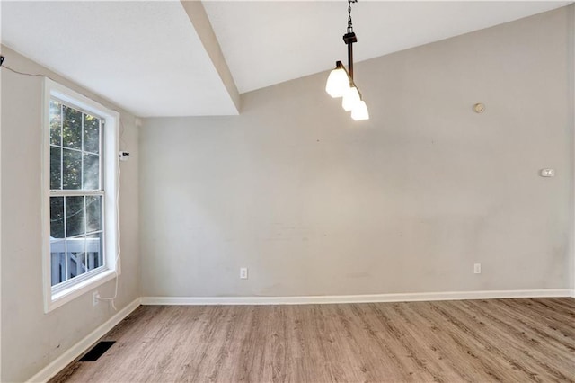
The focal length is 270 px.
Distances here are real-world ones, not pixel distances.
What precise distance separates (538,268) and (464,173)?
1.57m

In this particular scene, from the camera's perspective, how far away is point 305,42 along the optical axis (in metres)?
2.56

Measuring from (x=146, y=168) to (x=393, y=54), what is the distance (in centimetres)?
340

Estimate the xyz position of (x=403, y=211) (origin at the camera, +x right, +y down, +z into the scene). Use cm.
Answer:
(147, 25, 336)

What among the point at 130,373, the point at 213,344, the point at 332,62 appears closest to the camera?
the point at 130,373

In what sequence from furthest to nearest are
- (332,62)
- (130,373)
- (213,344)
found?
(332,62)
(213,344)
(130,373)

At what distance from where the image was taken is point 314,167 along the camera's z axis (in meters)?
3.32

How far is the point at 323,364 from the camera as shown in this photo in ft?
6.96

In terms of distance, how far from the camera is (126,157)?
2.98m

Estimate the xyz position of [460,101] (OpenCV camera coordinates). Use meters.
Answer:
(2.20, -1.15, 3.39)

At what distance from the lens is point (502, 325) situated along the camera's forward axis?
2.72 m

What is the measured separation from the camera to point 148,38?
5.24 ft

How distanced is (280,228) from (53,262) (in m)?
2.16

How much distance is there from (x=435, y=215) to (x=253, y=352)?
265cm

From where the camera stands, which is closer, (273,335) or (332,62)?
(273,335)

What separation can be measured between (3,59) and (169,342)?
7.96 ft

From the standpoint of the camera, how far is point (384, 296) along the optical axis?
131 inches

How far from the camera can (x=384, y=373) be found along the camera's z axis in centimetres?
202

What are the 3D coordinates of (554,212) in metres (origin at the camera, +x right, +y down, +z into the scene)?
(3.44, 0.27, 3.43)

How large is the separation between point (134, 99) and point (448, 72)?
3.70 m

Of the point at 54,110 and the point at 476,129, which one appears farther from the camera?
the point at 476,129

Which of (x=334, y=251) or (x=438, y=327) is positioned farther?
(x=334, y=251)

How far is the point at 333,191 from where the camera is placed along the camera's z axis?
333 centimetres
